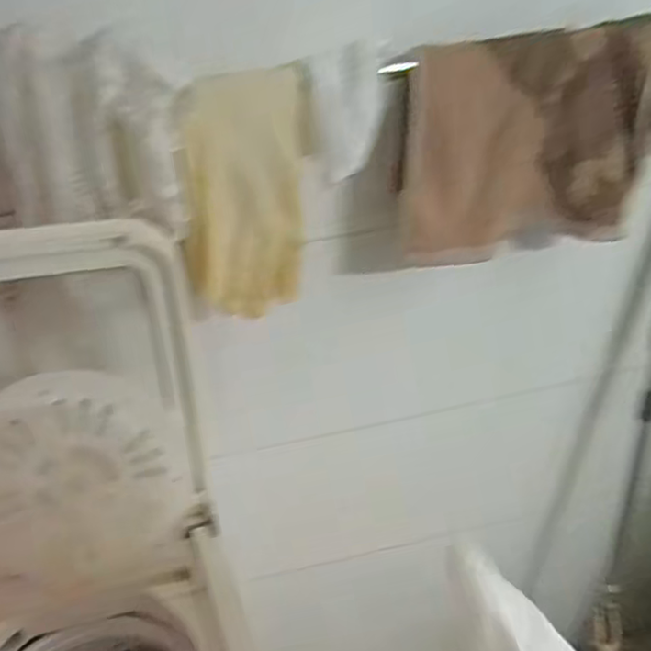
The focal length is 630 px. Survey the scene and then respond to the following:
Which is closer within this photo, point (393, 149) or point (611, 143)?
point (393, 149)

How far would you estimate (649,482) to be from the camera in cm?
108.4

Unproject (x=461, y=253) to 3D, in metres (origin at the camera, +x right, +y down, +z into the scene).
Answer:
(0.143, -0.071, 0.751)

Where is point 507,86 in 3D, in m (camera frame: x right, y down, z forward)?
(0.162, -0.213, 0.680)

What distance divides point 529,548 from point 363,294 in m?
0.658

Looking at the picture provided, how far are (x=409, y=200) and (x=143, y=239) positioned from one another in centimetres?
29.5

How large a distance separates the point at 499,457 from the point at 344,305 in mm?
510

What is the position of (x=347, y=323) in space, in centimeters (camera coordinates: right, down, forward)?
(2.2, 0.3, 79.7)

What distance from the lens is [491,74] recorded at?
0.674 meters

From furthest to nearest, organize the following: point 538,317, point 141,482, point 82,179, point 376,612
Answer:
point 538,317 > point 376,612 > point 141,482 > point 82,179

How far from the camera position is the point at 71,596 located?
0.670 meters

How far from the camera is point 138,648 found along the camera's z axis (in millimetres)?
707

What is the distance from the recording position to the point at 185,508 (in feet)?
2.300

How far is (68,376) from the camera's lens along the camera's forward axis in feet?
1.985

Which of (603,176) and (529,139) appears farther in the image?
(603,176)

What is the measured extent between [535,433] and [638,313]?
0.242 metres

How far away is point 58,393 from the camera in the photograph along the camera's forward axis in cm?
60.6

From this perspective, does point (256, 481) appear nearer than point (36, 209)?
No

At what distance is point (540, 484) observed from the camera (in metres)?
1.128

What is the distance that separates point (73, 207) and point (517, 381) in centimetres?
78.1

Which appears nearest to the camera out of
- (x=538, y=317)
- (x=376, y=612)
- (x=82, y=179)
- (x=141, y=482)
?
(x=82, y=179)

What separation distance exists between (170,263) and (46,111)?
15.3 centimetres

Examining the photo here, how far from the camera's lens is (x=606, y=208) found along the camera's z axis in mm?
811
